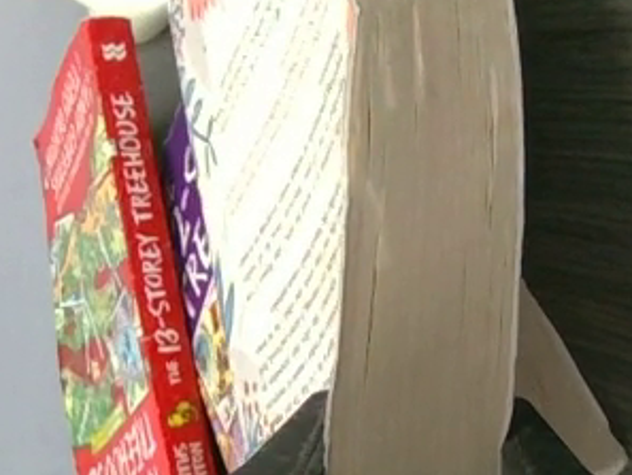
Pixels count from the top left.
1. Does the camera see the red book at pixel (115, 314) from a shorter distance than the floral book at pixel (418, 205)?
No.
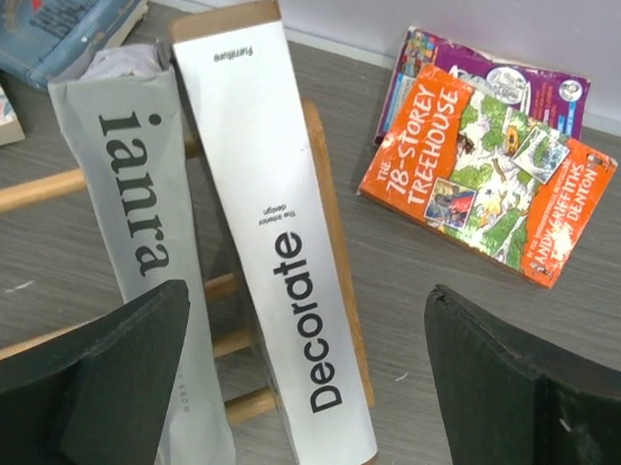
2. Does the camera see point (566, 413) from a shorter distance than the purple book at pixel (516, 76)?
Yes.
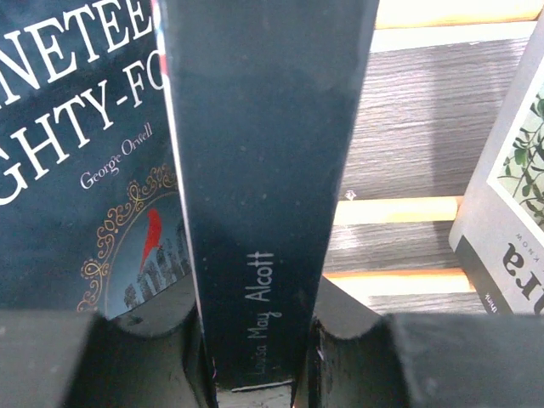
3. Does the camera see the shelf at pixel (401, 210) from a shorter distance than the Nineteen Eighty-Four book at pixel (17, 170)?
No.
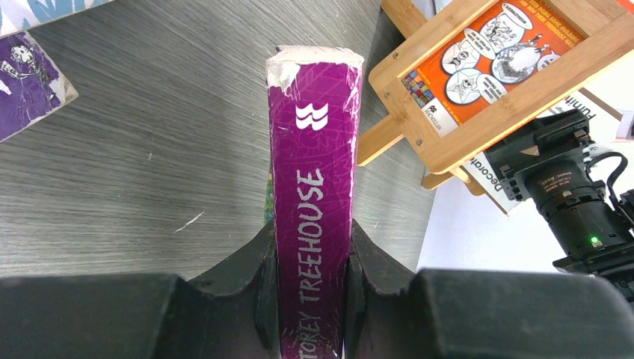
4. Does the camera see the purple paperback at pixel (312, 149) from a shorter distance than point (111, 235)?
Yes.
